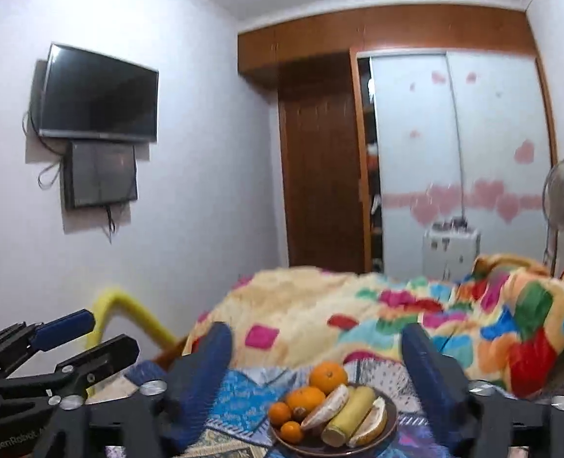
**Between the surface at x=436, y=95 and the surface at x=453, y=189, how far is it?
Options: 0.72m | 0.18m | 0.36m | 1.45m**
0.72m

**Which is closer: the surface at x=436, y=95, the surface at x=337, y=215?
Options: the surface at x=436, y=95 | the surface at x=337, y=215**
the surface at x=436, y=95

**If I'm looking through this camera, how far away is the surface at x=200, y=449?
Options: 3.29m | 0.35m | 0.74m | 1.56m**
0.35m

